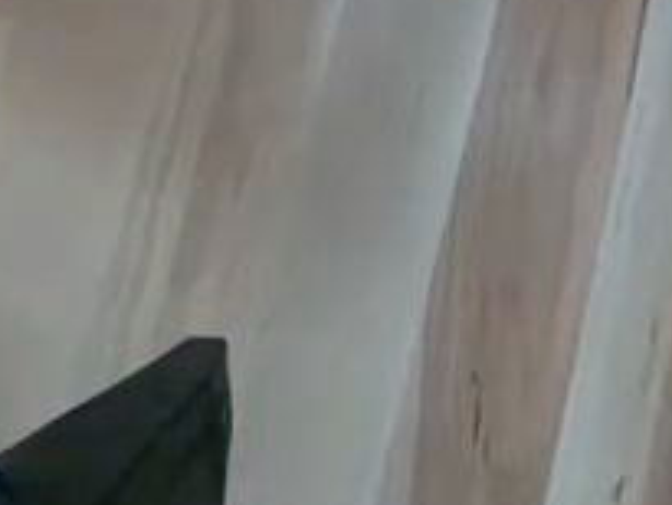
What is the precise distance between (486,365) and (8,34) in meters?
0.166

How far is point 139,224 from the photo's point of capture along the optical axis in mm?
299

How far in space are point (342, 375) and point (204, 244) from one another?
0.173 feet

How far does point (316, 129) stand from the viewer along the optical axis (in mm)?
304

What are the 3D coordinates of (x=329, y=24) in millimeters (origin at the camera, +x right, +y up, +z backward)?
(-1, 67, -309)

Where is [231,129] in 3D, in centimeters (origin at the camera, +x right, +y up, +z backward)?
(-2.9, 3.5, -30.4)

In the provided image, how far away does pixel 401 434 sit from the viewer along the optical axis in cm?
29.0

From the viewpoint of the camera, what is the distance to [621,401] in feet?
0.958

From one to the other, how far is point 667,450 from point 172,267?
0.145 metres

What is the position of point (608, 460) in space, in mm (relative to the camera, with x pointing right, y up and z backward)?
(75, -57, -289)

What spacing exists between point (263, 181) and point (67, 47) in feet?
0.227

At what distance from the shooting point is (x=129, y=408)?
0.088m

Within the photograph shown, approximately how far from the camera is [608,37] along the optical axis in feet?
1.017

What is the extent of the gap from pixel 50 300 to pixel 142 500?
0.746ft

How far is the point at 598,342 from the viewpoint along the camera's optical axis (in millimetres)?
295

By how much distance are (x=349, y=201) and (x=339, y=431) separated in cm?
6.4

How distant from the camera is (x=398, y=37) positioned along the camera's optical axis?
1.014 feet

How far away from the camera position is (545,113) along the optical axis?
1.003 ft
